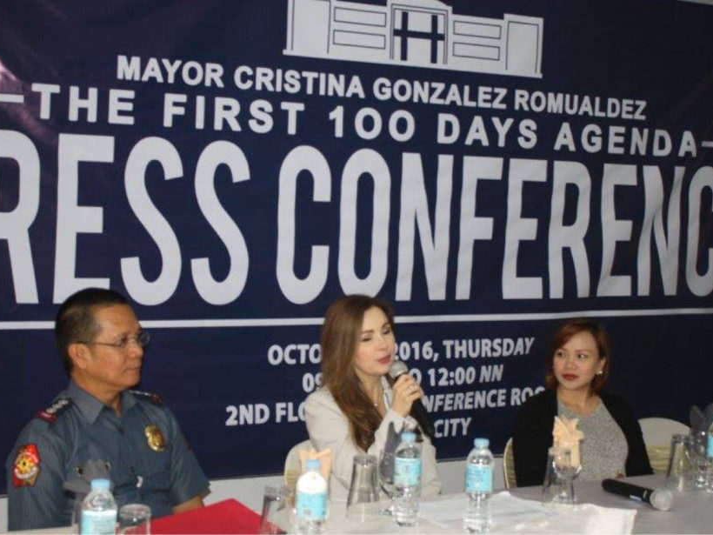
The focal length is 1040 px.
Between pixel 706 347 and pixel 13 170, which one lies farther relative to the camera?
pixel 706 347

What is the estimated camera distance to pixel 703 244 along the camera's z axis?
479 centimetres

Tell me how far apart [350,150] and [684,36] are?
1.78 m

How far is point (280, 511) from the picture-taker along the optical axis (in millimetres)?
2431

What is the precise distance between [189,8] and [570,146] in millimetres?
1743

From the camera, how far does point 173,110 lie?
3688mm

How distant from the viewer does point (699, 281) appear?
15.7ft

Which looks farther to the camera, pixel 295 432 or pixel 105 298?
pixel 295 432

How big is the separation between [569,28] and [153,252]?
6.73 feet

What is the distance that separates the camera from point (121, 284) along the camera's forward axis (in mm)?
3632

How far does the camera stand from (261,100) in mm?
3836

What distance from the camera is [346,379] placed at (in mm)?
3099

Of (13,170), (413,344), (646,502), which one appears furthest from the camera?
(413,344)

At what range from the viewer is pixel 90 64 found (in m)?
3.56

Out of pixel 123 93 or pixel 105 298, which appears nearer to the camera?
pixel 105 298

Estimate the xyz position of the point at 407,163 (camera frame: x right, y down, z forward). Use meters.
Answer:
(0.20, -0.41, 4.12)

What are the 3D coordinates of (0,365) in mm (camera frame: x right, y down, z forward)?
(-1196, 330, 3487)

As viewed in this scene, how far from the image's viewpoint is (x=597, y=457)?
11.3ft

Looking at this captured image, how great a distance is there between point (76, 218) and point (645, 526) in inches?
82.8

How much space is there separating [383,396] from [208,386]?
34.5 inches

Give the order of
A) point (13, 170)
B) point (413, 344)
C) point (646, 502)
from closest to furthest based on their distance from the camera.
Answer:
point (646, 502), point (13, 170), point (413, 344)

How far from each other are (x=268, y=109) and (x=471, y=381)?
1.40 m

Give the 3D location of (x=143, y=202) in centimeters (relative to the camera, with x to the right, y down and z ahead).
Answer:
(-75, -23, 366)
